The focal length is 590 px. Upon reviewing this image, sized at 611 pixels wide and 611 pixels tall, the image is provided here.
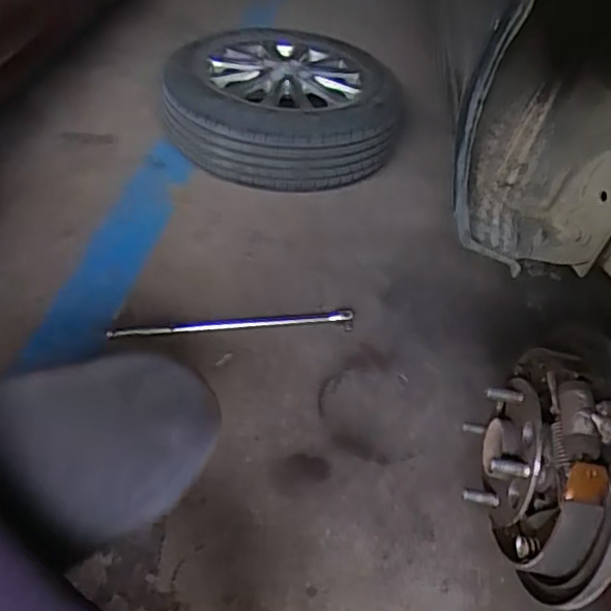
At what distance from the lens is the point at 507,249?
858mm

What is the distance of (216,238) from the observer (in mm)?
1231

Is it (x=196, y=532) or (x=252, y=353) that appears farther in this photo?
(x=252, y=353)

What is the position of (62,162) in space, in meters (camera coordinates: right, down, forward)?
(-0.626, -0.370, 1.530)

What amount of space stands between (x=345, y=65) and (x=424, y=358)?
34.69 inches

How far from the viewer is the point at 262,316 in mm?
1084

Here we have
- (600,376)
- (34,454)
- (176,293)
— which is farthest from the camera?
(176,293)

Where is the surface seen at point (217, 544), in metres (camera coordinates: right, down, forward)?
(-0.116, 0.316, 0.786)

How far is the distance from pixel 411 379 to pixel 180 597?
495 millimetres

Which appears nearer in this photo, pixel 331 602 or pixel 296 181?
pixel 331 602

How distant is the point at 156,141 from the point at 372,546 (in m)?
1.038

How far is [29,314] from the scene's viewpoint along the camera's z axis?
3.564 ft

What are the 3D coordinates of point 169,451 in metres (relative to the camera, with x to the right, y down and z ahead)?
(-0.116, 0.123, 0.503)

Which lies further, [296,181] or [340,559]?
[296,181]

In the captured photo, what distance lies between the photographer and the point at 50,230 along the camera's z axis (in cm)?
134.0

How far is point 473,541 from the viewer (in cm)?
81.8

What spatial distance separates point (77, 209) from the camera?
1394mm

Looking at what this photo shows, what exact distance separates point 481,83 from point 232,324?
0.602 meters

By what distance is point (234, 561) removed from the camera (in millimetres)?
772

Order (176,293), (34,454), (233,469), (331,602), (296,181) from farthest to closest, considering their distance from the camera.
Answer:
(296,181)
(176,293)
(233,469)
(331,602)
(34,454)

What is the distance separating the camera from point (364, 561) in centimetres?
78.5

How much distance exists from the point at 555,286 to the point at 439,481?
0.522 meters

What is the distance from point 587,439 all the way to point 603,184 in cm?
42.7
